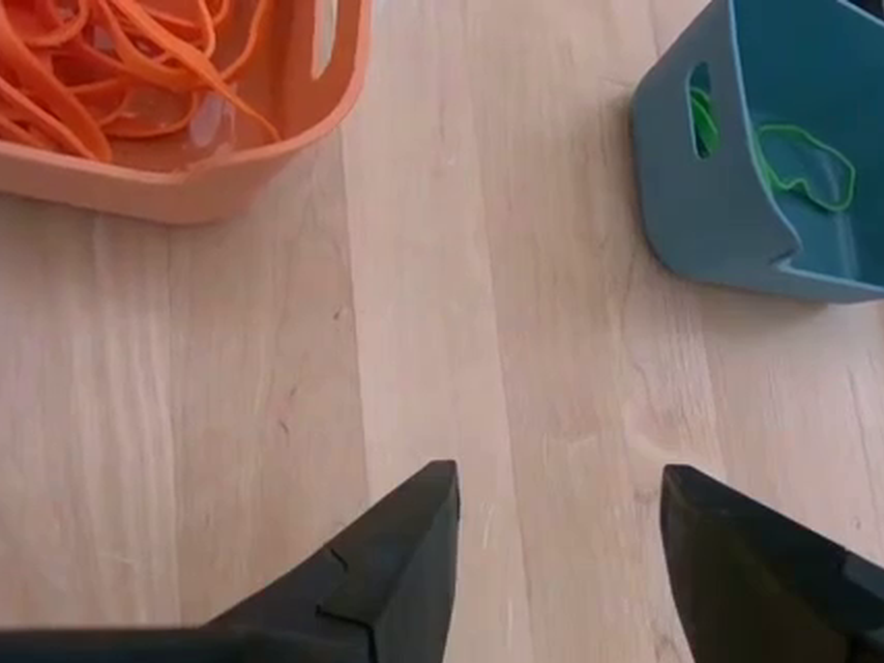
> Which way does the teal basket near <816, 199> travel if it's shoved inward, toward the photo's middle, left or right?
left
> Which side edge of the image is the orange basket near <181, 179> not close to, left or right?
right
